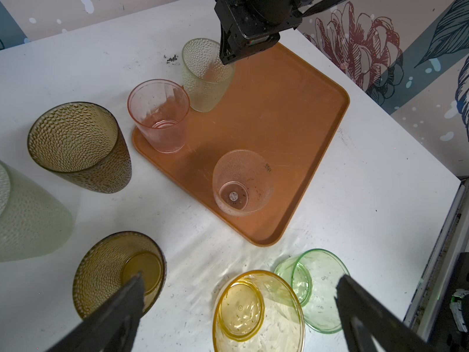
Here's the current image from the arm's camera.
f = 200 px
Q: If the gripper pushed the bright green tumbler at pixel (316,292) sideways away from itself, which way would the bright green tumbler at pixel (316,292) slide, left or right, from the camera's view?
A) left
B) right
A: B)
Q: In image coordinates where y increases downward, which object has the bigger y value: the yellow-amber tumbler at pixel (258,307) or the frosted pale pink tumbler at pixel (242,182)?
A) the frosted pale pink tumbler
B) the yellow-amber tumbler
A: B)
Q: In a mirror-image copy of the picture, is the bright green tumbler at pixel (316,292) farther left than the dark brown dimpled tumbler at pixel (81,146)?
A) yes
B) no
A: A)
